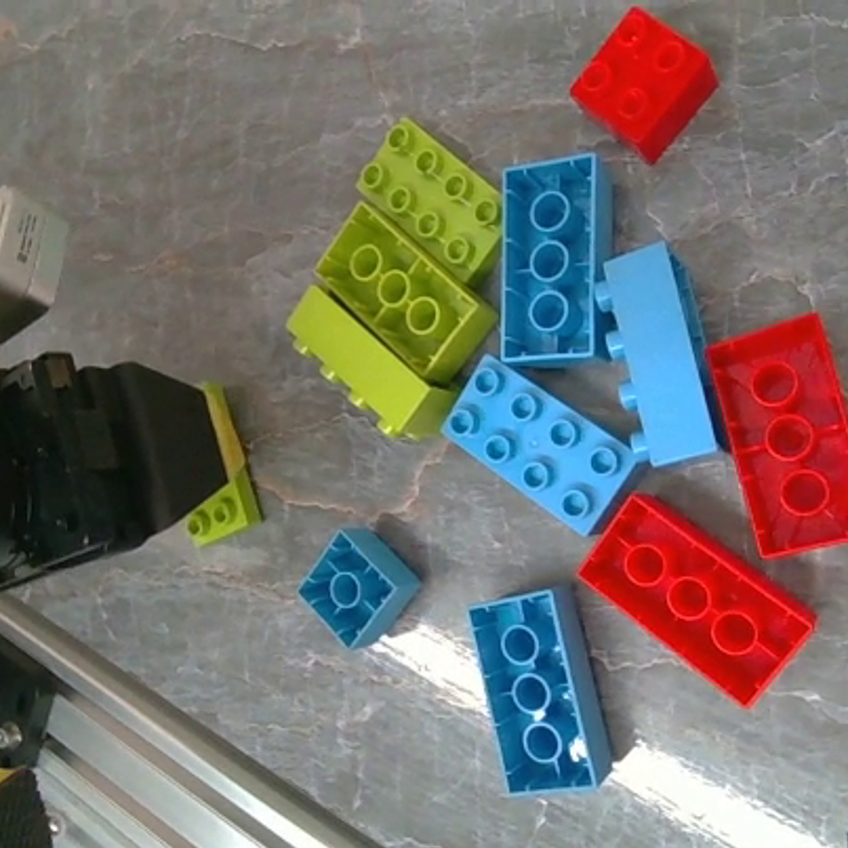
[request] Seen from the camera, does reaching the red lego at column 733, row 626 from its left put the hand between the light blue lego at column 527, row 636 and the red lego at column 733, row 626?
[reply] yes
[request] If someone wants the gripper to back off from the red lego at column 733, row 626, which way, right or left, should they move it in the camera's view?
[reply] left
